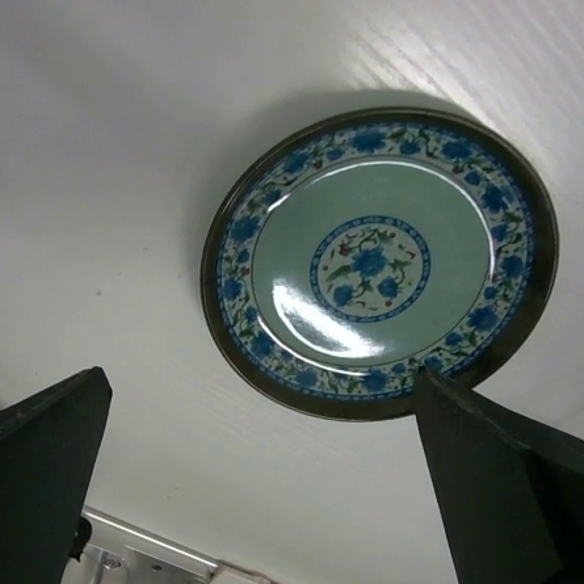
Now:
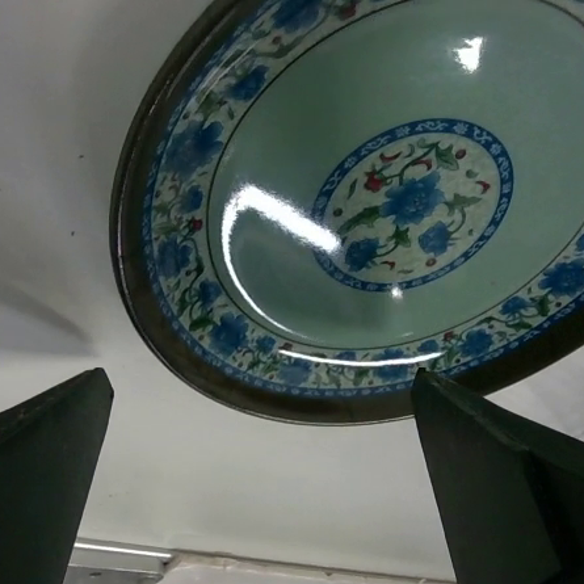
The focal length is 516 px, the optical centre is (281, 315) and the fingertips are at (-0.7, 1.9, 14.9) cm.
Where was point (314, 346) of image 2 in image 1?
[318, 360]
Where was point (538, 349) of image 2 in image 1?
[473, 371]
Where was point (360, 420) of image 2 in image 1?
[353, 418]
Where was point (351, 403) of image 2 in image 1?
[345, 406]
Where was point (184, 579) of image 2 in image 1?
out of view
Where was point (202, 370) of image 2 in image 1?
[245, 365]
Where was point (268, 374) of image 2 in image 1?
[288, 376]
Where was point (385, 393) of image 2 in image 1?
[369, 400]
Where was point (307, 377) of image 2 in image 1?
[315, 383]
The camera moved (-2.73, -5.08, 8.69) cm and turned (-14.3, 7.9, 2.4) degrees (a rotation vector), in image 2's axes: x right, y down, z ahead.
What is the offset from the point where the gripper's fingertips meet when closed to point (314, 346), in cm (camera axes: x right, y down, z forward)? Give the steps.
Same point in image 1: (318, 360)
Lens distortion: small
Corrected for the turn = (318, 360) rotated by (14.3, -7.9, -2.4) degrees = (246, 230)
Disparity in y = 230 − 346 = -116 px
Pixels from centre = 230 − 315 = -85 px
Depth = (focal length × move down − pixels from centre × move ahead) / disparity = (516 × (-5.08) − (-85) × 8.69) / (-116) = (-2621.28 − (-738.65)) / (-116) = -1882.63 / (-116) = 16.2 cm
Right of the camera = (x − centre x) × depth / focal length = (314 − 281) × 16.2 / 516 = 1.0 cm
Down from the camera = (y − centre y) × depth / focal length = (346 − 315) × 16.2 / 516 = 1.0 cm
Offset = (right, down, depth) − fingertips = (1.0, 1.0, 16.2) − (-0.7, 1.9, 14.9) = (1.7, -0.9, 1.3) cm
Would the fingertips close on that exact spot? maybe
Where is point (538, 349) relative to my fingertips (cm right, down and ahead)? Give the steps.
Same point in image 1: (473, 371)
Lens distortion: small
Corrected for the turn = (473, 371) rotated by (14.3, -7.9, -2.4) degrees = (395, 235)
Disparity in x = 395 − 538 = -143 px
Pixels from centre = 395 − 281 = 114 px
Depth = (focal length × move right − pixels from centre × move ahead) / disparity = (516 × (-2.73) − 114 × 8.69) / (-143) = (-1408.68 − 990.66) / (-143) = -2399.34 / (-143) = 16.8 cm
Right of the camera = (x − centre x) × depth / focal length = (538 − 281) × 16.8 / 516 = 8.4 cm
Down from the camera = (y − centre y) × depth / focal length = (349 − 315) × 16.8 / 516 = 1.1 cm
Offset = (right, down, depth) − fingertips = (8.4, 1.1, 16.8) − (-0.7, 1.9, 14.9) = (9.1, -0.8, 1.9) cm
Would the fingertips close on that exact spot? no
